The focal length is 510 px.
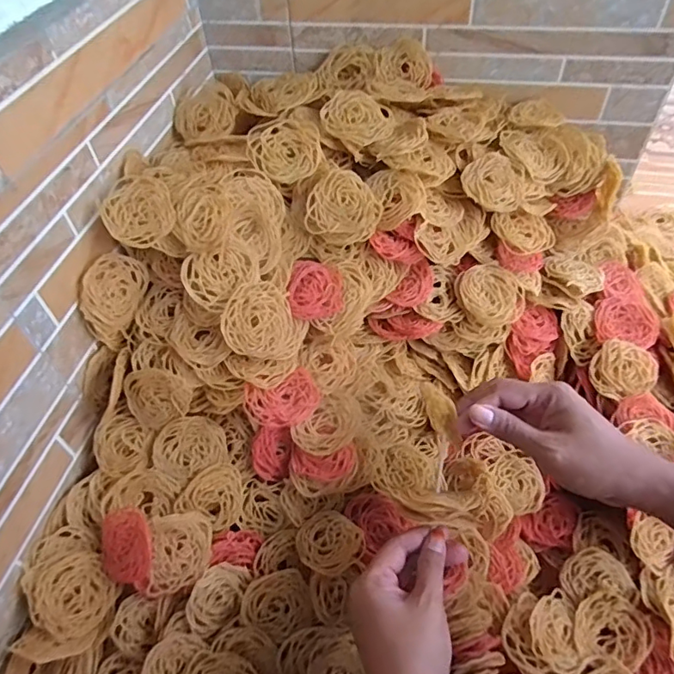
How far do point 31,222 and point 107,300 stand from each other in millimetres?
88

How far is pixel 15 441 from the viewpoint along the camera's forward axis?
0.380 m

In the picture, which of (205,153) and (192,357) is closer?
(192,357)

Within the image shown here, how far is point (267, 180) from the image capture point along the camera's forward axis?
1.524 feet

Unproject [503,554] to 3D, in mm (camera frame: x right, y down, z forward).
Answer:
(154, 202, 476)

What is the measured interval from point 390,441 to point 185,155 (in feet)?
1.110

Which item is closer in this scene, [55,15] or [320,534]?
[55,15]

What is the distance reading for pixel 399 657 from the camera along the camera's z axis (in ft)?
1.042

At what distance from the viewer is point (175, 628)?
0.425m

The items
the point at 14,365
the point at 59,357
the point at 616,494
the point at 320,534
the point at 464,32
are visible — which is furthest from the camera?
the point at 464,32

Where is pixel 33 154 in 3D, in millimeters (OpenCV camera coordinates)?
(-215, -129, 364)

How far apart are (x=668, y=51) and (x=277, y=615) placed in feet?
2.109

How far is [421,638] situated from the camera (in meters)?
0.326

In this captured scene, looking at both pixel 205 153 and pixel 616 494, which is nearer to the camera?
pixel 616 494

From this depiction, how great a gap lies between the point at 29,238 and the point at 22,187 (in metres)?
0.035

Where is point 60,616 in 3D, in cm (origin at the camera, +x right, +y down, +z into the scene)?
(-21.6, 21.9, 40.2)

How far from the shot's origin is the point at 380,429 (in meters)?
0.495

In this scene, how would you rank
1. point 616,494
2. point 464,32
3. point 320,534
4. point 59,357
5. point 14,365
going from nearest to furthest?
1. point 616,494
2. point 14,365
3. point 59,357
4. point 320,534
5. point 464,32

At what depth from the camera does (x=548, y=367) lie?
0.518 metres

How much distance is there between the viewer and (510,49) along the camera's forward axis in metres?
0.536

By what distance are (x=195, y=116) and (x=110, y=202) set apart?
0.532ft

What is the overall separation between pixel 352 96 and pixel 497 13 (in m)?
0.173

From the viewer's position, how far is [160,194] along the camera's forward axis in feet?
1.422
